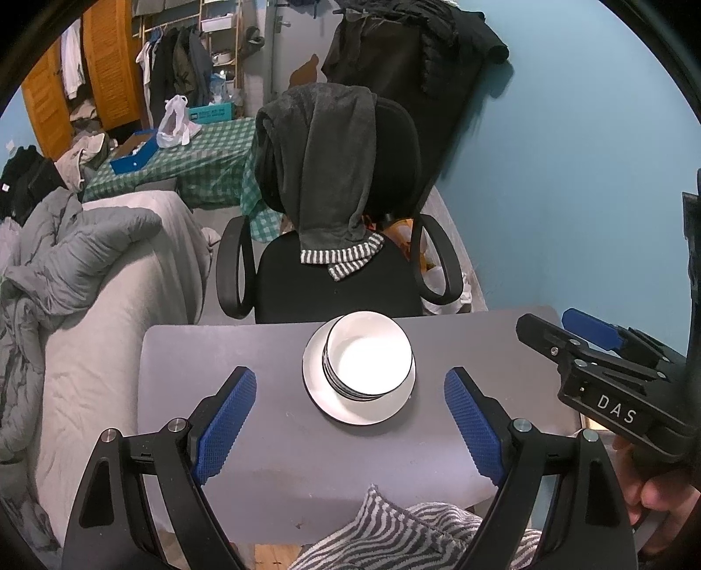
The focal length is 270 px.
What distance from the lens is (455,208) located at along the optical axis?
95.3 cm

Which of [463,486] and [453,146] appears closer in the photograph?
[463,486]

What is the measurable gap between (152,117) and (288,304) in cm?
174.0

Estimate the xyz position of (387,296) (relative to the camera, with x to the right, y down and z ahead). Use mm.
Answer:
(115, 7, 732)

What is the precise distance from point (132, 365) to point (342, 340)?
0.66 meters

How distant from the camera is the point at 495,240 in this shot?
29.88 inches

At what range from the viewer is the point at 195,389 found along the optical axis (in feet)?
1.18

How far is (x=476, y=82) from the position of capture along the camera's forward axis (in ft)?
2.02

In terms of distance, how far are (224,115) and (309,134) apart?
1223 millimetres

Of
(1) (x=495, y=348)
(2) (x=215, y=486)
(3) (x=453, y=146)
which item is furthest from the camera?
(3) (x=453, y=146)

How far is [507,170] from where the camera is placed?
637 millimetres

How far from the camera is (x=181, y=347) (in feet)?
1.27

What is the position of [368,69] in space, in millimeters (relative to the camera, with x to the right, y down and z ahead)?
(71, -671, 594)

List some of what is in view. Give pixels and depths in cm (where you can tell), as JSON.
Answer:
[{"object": "white plate", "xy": [351, 408], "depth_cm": 34.3}, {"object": "grey table", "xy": [281, 456], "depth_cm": 33.7}, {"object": "blue wall", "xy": [570, 176]}, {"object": "black office chair", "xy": [336, 298], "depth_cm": 71.2}, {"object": "quilt", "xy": [88, 272]}, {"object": "striped cloth", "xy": [394, 535]}]

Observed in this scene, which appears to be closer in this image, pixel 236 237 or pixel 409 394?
pixel 409 394

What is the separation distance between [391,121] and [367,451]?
27.20 inches

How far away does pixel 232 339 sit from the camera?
0.41 m

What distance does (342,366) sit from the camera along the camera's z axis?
0.30 m
